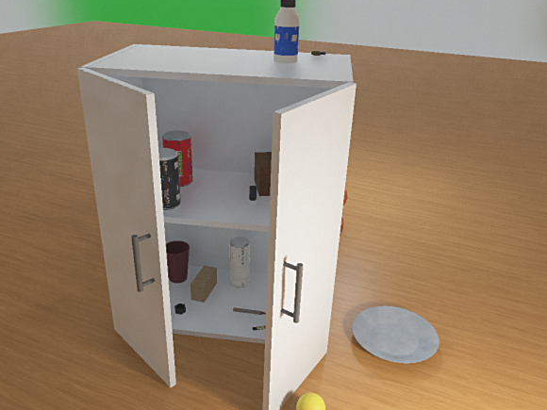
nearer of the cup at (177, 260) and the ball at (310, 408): ball
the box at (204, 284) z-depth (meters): 1.3
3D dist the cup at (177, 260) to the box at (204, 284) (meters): 0.1
